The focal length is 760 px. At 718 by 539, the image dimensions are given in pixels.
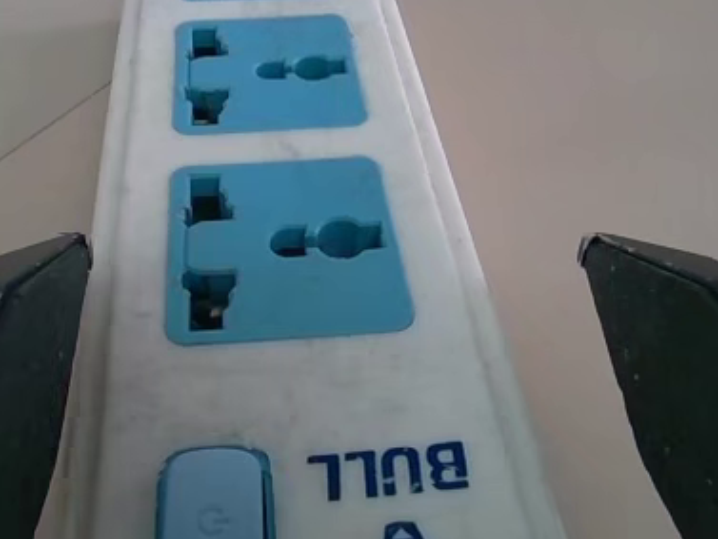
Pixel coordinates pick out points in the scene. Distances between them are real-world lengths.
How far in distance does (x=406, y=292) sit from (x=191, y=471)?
0.039m

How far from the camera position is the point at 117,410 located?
3.52 inches

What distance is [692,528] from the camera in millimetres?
85

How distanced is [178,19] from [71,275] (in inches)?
2.63

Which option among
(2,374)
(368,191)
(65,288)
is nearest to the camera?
(2,374)

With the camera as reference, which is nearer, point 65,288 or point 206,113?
point 65,288

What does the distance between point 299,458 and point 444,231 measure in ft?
0.137

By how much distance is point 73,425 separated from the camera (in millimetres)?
88

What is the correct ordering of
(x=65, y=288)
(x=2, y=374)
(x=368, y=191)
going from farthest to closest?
(x=368, y=191), (x=65, y=288), (x=2, y=374)

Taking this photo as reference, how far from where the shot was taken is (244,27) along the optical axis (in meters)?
0.137

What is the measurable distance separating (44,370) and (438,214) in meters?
0.062

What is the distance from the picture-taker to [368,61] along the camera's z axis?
134mm

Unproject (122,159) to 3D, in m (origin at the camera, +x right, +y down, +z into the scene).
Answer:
(-0.038, -0.018, 0.118)

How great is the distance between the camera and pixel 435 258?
111 mm

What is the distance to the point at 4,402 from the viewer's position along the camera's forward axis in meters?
0.070

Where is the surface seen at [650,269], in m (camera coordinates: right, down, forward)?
(0.033, 0.000, 0.090)

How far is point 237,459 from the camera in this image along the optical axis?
86mm

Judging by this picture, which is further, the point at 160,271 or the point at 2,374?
the point at 160,271

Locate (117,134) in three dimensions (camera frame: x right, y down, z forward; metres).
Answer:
(-0.041, -0.023, 0.121)

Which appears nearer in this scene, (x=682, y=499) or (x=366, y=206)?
(x=682, y=499)

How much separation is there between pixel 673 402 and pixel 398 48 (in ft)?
0.262

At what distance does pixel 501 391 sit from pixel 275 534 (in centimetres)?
3.4

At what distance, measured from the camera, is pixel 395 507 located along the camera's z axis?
0.286 feet
